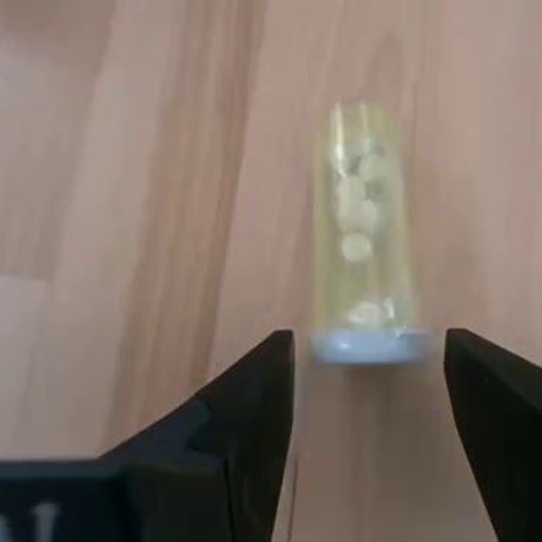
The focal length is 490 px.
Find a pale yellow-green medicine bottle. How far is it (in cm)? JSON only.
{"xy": [366, 333], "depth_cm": 11.3}
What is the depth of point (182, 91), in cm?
14.5
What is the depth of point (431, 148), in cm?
13.9
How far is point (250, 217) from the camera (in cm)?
13.6
